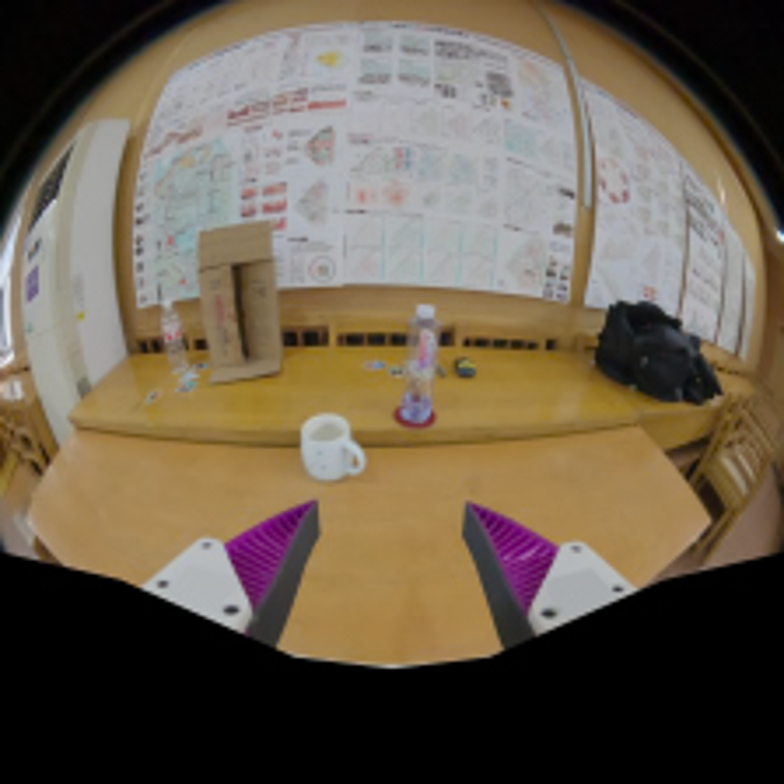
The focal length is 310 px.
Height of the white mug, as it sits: 0.10 metres
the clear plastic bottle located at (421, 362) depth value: 0.56 metres
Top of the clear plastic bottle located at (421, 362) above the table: 0.27 metres
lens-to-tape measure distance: 0.82 metres
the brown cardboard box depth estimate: 0.68 metres
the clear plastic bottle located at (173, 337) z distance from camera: 0.72 metres
